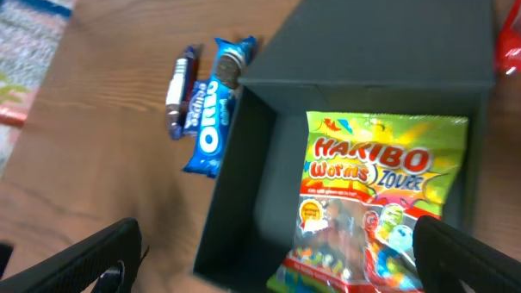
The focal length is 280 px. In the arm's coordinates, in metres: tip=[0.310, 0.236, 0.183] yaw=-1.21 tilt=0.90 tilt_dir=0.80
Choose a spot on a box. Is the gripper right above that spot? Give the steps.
Box: at (380, 47)
Spot straight below the gripper: (367, 240)
Offset right in the image ≈ 0.035 m
Offset up in the image ≈ 0.149 m
Image right, in the arm's axes = (cos(yaw), sin(yaw)) = (cos(-1.21), sin(-1.21)) = (0.353, -0.936)
Image up, in the arm's axes = (-sin(yaw), cos(yaw)) = (0.936, 0.353)
Move = offset right × image right + offset up × image up = 0.035 × (0.353, -0.936) + 0.149 × (0.936, 0.353) = (0.152, 0.020) m
Target = tip + move = (0.310, 0.236) + (0.152, 0.020) = (0.462, 0.256) m
Distance to move = √(0.152² + 0.020²) = 0.153 m
Lined up (within 0.02 m)? 0.153 ≥ 0.02, so no
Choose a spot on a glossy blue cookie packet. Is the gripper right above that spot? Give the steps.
Glossy blue cookie packet: at (232, 59)
Spot straight below the gripper: (367, 240)
Offset right in the image ≈ -0.135 m
Offset up in the image ≈ 0.210 m
Image right, in the arm's axes = (cos(yaw), sin(yaw)) = (cos(-1.21), sin(-1.21)) = (0.353, -0.936)
Image up, in the arm's axes = (-sin(yaw), cos(yaw)) = (0.936, 0.353)
Move = offset right × image right + offset up × image up = -0.135 × (0.353, -0.936) + 0.210 × (0.936, 0.353) = (0.149, 0.200) m
Target = tip + move = (0.310, 0.236) + (0.149, 0.200) = (0.459, 0.436) m
Distance to move = √(0.149² + 0.200²) = 0.249 m
Lined up (within 0.02 m)? 0.249 ≥ 0.02, so no
